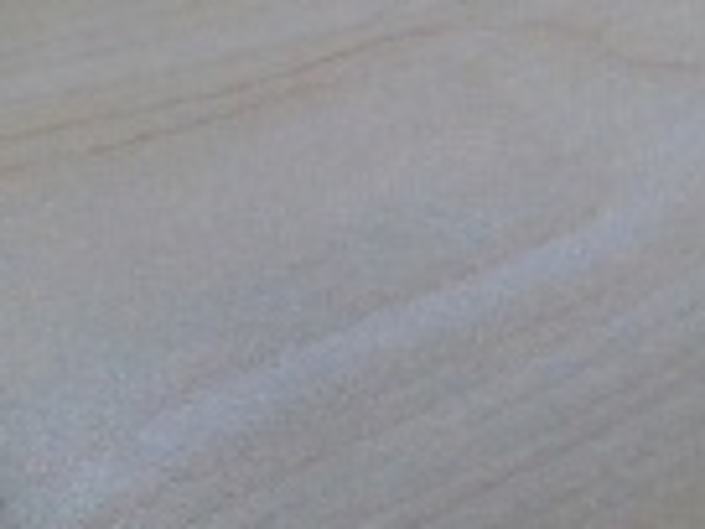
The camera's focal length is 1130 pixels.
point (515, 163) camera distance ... 12cm
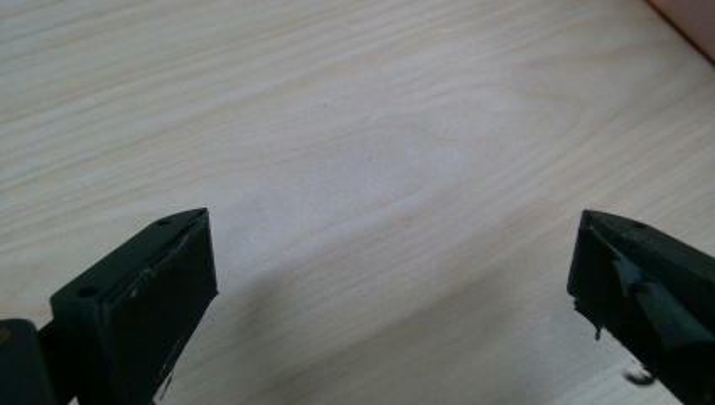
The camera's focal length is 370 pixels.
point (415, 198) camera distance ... 12cm
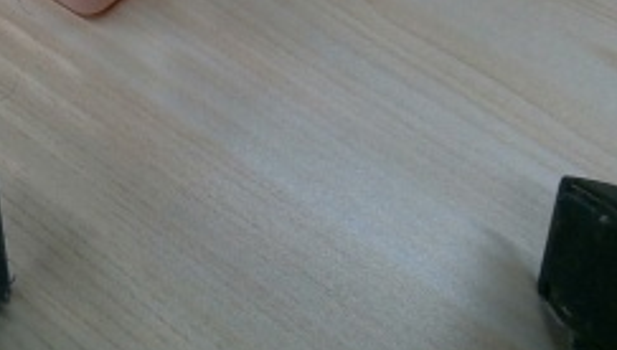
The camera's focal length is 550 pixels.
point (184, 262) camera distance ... 12cm
